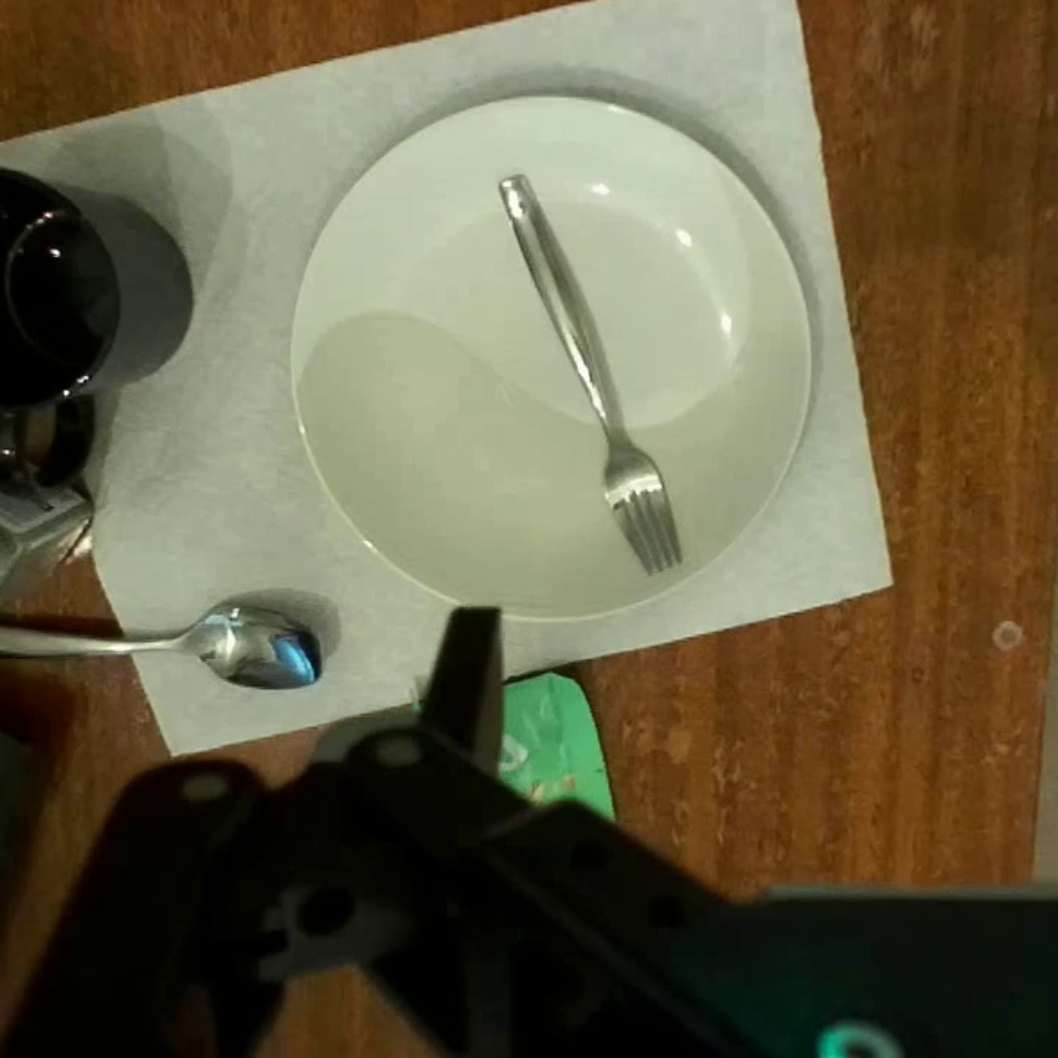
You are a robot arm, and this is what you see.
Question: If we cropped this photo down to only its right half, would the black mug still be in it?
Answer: No.

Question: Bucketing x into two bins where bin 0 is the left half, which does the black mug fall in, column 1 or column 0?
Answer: Column 0.

